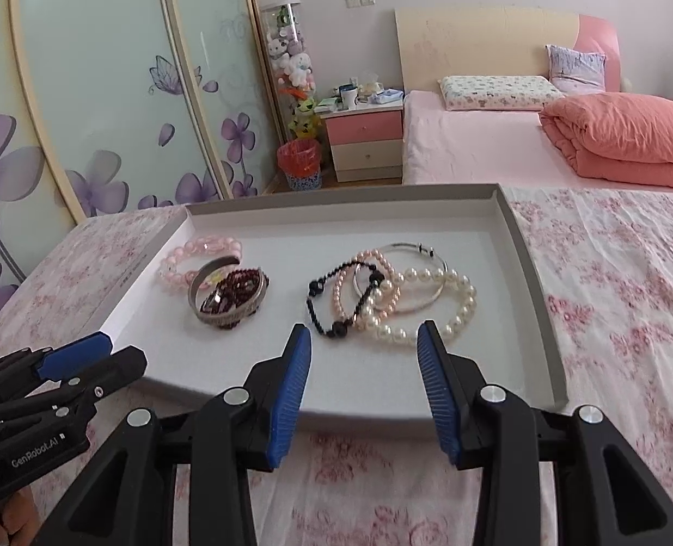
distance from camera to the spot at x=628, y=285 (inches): 7
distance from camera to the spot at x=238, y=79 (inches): 63
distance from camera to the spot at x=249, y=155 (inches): 72
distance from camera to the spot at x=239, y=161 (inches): 67
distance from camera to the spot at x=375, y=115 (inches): 66
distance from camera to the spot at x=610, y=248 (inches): 8
